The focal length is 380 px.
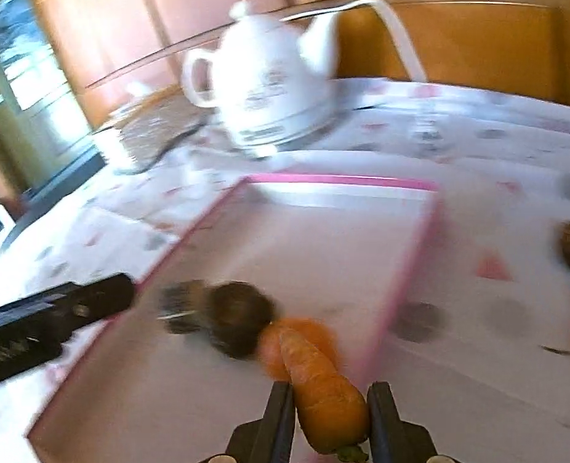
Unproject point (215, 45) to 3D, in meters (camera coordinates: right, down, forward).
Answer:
(-0.142, -0.368, 0.676)

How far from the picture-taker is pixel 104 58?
984 millimetres

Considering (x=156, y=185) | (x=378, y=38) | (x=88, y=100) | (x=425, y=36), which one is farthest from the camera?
(x=88, y=100)

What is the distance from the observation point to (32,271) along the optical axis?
0.48m

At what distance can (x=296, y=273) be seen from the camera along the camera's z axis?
0.27 meters

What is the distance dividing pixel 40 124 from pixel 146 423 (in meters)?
4.34

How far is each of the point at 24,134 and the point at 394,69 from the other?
4.22 m

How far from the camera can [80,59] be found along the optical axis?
3.627ft

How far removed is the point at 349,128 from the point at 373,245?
0.23 m

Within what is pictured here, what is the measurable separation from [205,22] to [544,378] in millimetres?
754

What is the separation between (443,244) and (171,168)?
43.5cm

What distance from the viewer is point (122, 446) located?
19.4 centimetres

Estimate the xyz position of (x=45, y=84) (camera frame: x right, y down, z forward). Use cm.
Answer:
(-269.7, -173.5, 340.0)

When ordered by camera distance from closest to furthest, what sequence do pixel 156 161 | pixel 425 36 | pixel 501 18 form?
pixel 501 18 < pixel 425 36 < pixel 156 161

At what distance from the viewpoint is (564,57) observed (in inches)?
11.92

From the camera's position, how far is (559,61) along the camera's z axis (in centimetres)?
31.0

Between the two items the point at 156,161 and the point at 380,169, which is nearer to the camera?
the point at 380,169

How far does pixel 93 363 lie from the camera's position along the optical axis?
0.24 meters

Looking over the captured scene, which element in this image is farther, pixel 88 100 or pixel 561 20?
pixel 88 100

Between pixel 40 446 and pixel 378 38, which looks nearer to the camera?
pixel 40 446

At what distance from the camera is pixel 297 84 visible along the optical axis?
41.6 centimetres

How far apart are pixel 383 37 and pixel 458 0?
0.392ft

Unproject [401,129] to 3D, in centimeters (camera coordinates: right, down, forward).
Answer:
(12.9, -12.0, 41.1)
